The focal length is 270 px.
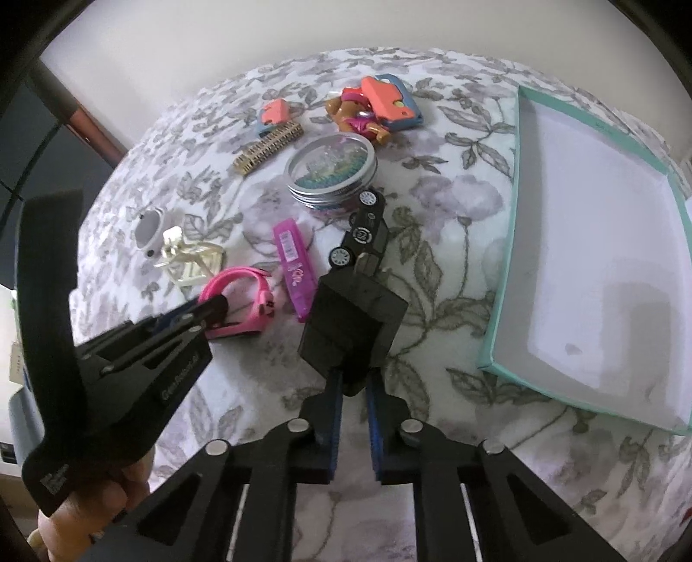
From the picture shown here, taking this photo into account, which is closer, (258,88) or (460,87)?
(460,87)

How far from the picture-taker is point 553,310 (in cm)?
13.2

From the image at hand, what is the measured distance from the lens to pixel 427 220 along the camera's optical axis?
174 millimetres

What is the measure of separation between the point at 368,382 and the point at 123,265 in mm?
356

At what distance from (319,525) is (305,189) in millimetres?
222

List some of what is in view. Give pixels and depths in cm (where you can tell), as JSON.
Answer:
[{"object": "teal box", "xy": [502, 303]}, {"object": "black toy car", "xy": [363, 234], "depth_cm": 14.8}, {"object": "clear lid", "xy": [331, 171]}, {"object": "black block", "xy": [353, 324], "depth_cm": 11.7}]

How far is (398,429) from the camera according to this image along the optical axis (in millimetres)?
78

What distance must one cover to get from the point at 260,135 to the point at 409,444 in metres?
0.316

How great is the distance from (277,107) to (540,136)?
28.9 centimetres

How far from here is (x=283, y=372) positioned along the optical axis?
16.4cm

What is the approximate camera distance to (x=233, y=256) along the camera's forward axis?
20.5cm

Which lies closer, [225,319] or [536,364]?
[536,364]

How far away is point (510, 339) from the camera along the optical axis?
13.6 cm

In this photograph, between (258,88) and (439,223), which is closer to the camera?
(439,223)

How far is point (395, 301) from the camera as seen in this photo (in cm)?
12.4

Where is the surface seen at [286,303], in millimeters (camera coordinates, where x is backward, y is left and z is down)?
(-179, 44, 0)

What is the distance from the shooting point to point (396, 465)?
0.065 m

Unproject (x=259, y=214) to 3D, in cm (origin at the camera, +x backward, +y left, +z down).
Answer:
(-21.3, 7.9, -7.8)
